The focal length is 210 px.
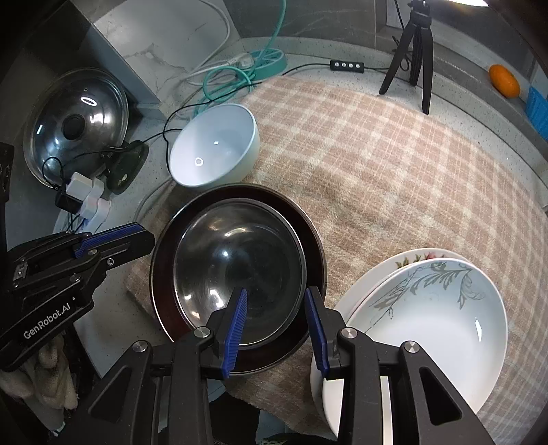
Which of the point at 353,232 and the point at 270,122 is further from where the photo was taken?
the point at 270,122

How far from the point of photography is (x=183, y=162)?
0.221m

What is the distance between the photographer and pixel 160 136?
14.41 inches

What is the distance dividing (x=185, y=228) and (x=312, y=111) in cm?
22.3

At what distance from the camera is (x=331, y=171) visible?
214 millimetres

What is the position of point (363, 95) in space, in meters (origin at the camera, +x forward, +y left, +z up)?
(0.241, -0.131, 0.212)

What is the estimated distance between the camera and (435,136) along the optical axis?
20.0 centimetres

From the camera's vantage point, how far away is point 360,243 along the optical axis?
194 mm

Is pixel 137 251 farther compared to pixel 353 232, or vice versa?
pixel 353 232

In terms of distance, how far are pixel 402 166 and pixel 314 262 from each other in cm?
16.8

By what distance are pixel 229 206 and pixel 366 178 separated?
14.7 centimetres

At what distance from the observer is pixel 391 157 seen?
0.672ft

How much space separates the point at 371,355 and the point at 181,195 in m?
0.273

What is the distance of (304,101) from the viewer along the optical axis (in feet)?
0.850

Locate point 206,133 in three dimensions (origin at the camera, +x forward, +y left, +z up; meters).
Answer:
(0.226, 0.084, 0.127)

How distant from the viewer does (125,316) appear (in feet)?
0.891

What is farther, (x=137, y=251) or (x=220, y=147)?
(x=220, y=147)

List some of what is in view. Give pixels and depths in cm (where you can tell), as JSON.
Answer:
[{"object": "wider dark bowl", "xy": [163, 273], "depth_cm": 16.0}, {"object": "steel bowl", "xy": [240, 261], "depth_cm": 15.8}, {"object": "pale blue bowl", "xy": [213, 155], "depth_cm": 23.1}, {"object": "pot lid", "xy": [76, 124]}, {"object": "checked cloth", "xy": [393, 164], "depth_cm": 20.3}]
